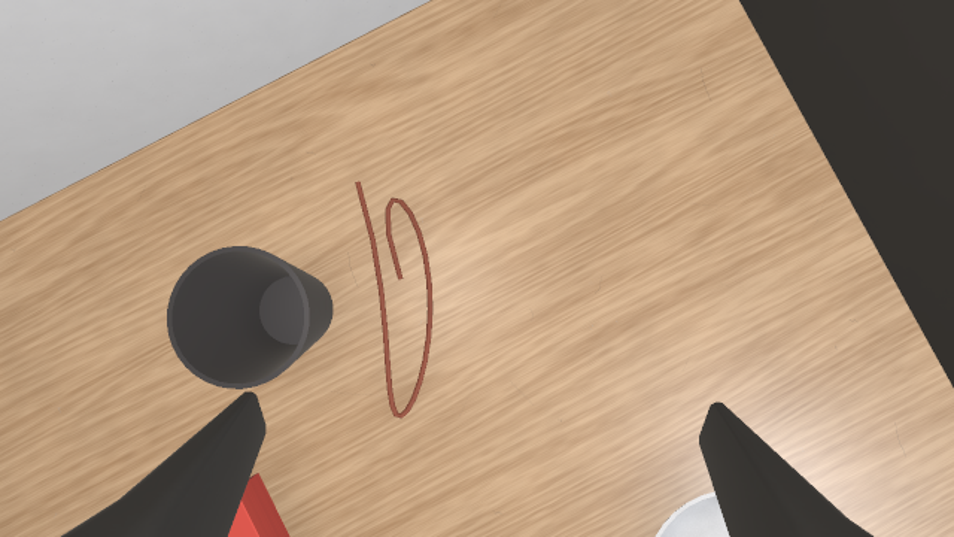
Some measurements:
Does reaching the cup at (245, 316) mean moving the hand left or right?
left
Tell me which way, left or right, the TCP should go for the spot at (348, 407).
left
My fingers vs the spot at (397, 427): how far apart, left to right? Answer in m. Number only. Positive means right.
-0.065
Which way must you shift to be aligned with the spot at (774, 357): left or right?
right
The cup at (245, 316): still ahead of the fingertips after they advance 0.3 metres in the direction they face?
No.
